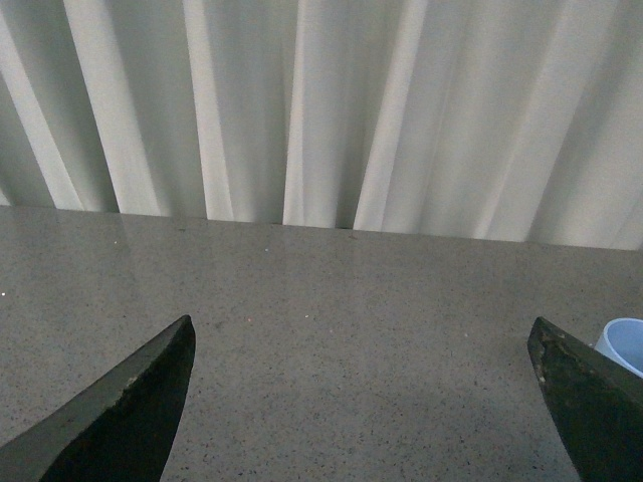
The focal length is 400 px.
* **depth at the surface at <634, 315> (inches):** 20.1
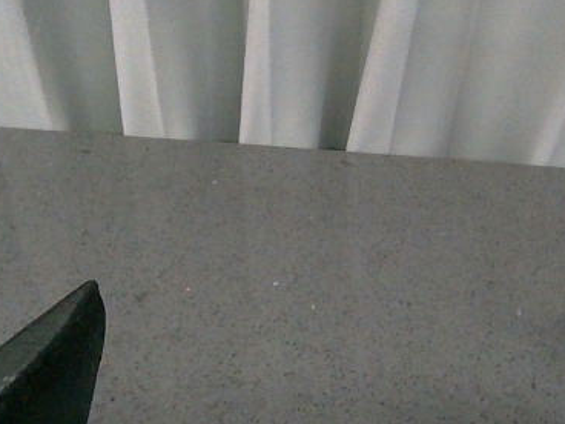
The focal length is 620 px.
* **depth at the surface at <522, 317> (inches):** 18.6
